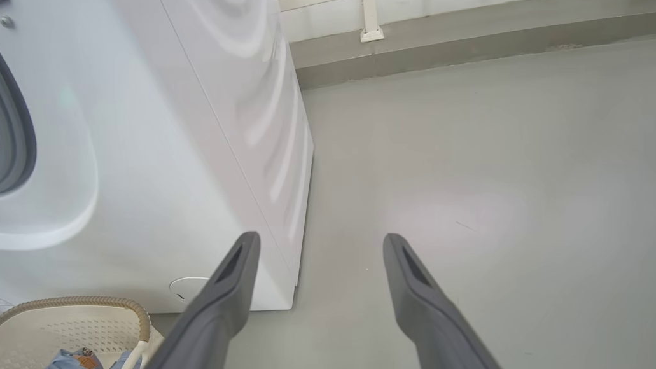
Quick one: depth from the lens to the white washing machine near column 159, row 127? 234mm.
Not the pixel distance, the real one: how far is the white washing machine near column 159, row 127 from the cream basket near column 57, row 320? 396mm.
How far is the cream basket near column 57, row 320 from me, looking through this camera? 417mm.
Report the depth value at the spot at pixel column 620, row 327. 382mm.
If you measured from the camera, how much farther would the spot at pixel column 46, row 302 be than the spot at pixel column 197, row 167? 133mm.
